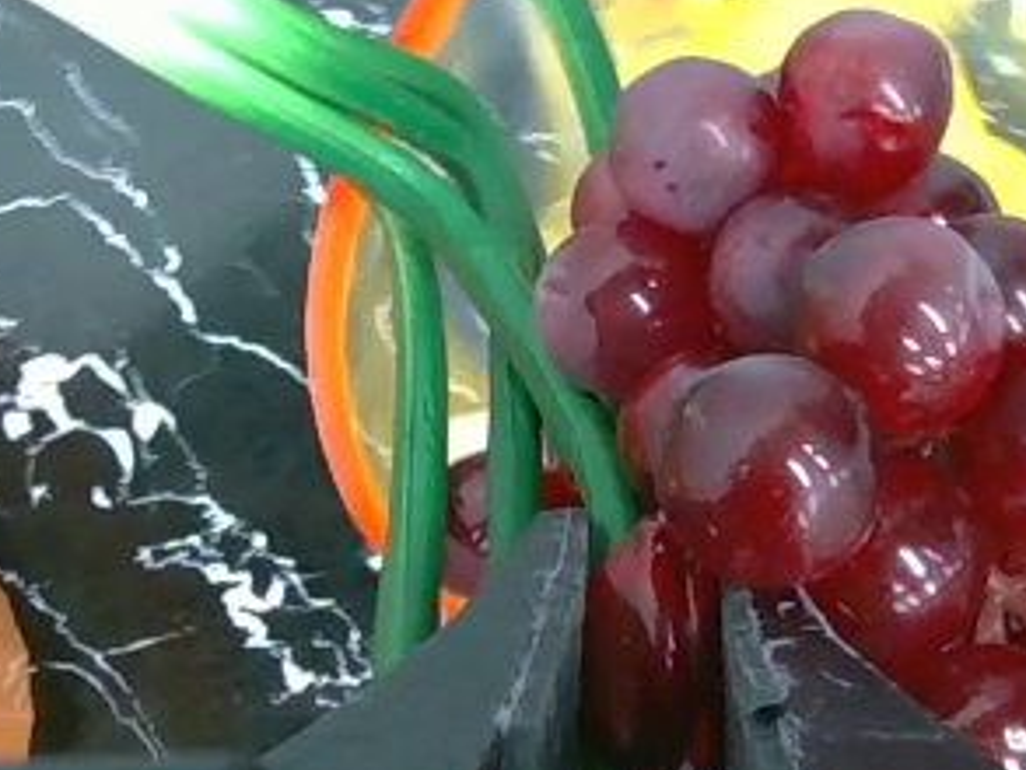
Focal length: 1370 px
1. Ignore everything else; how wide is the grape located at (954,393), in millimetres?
Roughly 20 millimetres.
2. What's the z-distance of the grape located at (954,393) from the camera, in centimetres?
Somewhere near 12.6 centimetres.
